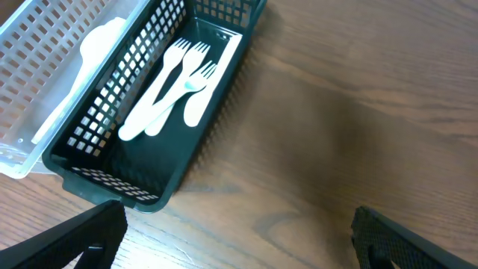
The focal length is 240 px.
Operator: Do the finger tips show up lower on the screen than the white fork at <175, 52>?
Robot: Yes.
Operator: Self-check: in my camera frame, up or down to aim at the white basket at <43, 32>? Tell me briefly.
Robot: In the picture, up.
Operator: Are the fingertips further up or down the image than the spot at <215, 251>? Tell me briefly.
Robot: In the image, the fingertips appear further up.
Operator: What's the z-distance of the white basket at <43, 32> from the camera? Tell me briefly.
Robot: Roughly 30.1 cm.
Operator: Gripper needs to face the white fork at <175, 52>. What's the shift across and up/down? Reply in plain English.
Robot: 9.1 cm to the left and 3.2 cm up in the gripper's own frame.
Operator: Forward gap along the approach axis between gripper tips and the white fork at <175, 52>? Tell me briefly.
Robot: Roughly 29.3 cm.
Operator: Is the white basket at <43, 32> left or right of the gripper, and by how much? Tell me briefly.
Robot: Around 24.4 cm to the left.
